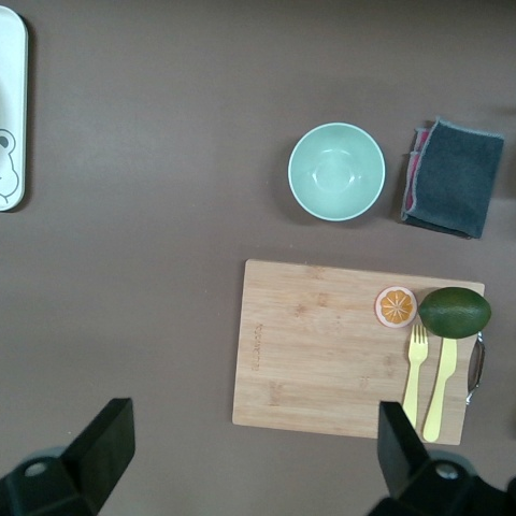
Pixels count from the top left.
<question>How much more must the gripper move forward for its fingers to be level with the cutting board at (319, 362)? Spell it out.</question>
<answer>four hundred nine millimetres</answer>
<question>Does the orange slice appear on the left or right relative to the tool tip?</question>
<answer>right</answer>
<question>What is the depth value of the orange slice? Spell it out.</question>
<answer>five hundred seventy-one millimetres</answer>
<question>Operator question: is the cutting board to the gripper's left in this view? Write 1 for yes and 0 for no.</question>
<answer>0</answer>
